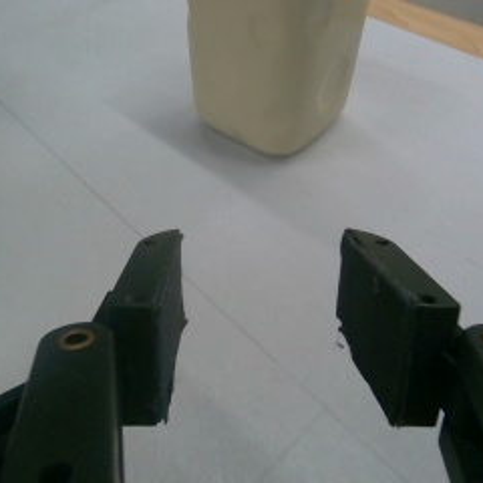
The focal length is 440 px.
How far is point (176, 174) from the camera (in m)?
0.27
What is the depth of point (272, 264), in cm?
21.9
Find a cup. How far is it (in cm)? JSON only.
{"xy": [276, 69], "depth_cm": 21.7}
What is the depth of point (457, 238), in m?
0.23
